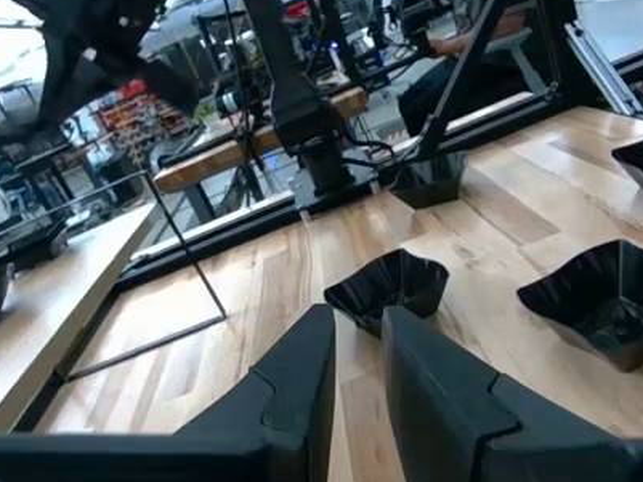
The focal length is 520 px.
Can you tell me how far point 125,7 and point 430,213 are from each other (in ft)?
1.232

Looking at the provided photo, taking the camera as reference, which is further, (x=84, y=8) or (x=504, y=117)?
(x=504, y=117)

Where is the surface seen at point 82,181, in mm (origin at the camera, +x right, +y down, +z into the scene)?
(-1644, -408, 3551)

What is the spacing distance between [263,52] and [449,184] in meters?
0.306

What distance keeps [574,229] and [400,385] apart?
415 millimetres

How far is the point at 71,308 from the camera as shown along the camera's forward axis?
321 millimetres

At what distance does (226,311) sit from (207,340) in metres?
0.050

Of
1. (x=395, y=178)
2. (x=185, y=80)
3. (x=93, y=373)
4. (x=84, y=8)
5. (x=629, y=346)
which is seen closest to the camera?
(x=629, y=346)

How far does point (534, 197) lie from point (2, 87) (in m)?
4.633

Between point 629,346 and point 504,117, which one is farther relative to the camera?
point 504,117

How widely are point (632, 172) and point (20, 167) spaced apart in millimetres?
3797

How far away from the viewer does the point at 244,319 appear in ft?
1.809

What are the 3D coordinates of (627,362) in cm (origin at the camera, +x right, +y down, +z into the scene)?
(17.1, 6.8, 28.9)

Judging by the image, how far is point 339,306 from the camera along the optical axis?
430mm

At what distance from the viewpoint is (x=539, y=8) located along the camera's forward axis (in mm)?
726

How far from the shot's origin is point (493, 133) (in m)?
0.752

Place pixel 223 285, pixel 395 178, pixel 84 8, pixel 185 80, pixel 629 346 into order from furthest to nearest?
pixel 395 178, pixel 223 285, pixel 185 80, pixel 84 8, pixel 629 346

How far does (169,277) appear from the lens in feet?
2.512

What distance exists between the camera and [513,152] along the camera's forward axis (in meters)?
0.676

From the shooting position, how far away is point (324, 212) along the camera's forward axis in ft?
2.490

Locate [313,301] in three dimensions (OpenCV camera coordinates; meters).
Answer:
(-0.008, 0.062, 0.526)

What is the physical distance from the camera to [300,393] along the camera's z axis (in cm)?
6.8
